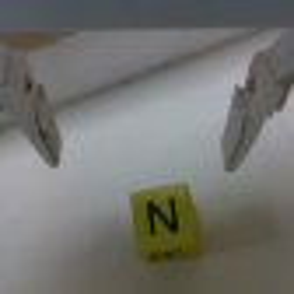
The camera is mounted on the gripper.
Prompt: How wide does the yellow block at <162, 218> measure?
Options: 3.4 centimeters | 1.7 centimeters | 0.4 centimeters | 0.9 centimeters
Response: 3.4 centimeters

